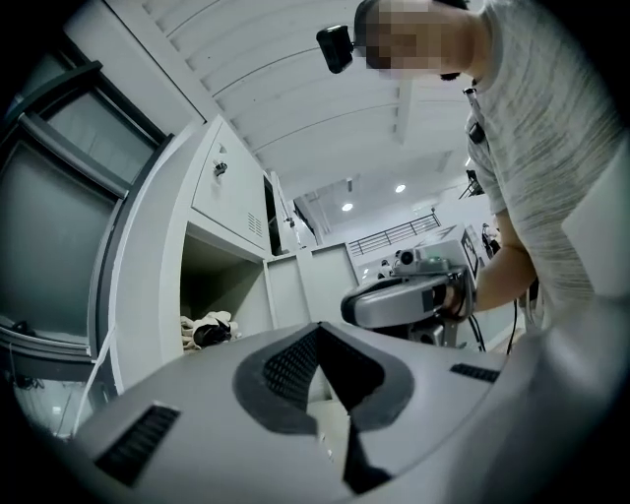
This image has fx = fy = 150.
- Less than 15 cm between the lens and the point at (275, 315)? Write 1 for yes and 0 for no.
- 0
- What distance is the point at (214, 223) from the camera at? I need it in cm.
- 26.0 cm
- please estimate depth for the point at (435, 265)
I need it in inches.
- 5.4 in
